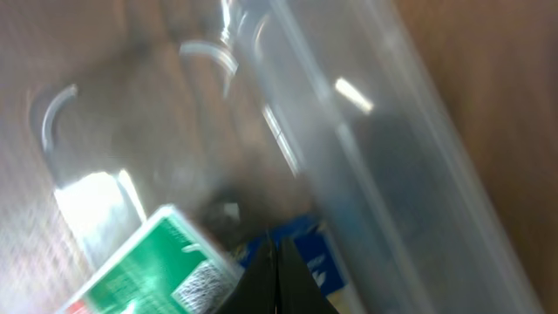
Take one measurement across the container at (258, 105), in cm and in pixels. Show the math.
True size ≈ 23.2 cm
Opposite edges: (44, 156), (466, 156)
Apparent size = 466 - 44 = 422 px
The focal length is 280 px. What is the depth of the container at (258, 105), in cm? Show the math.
Depth = focal length × true size / apparent size = 280 × 23.2 / 422 = 15.4 cm
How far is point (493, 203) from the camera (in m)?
0.173
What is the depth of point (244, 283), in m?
0.063
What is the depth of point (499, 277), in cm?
17.0
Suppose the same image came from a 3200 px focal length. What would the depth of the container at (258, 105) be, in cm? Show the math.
Depth = focal length × true size / apparent size = 3200 × 23.2 / 422 = 175.9 cm
